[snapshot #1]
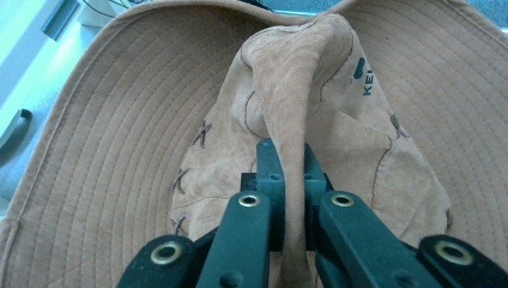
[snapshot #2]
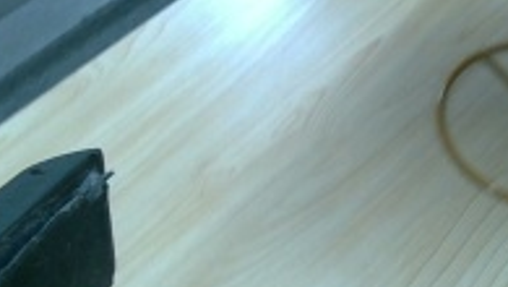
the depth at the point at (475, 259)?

1 foot.

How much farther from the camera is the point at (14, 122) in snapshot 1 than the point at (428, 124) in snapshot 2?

4 feet.

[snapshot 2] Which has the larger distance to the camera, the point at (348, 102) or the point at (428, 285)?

The point at (348, 102).

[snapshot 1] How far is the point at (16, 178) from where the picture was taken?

5 feet.

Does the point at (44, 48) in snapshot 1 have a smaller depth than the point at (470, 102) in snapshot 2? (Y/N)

N.

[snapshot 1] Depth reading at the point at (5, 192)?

5 feet.

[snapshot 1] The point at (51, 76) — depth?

5 feet.

